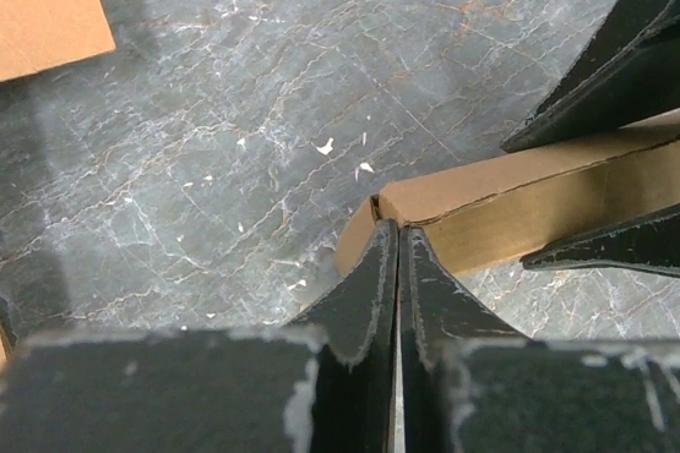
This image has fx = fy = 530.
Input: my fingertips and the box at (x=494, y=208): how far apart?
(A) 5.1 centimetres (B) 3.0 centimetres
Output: (B) 3.0 centimetres
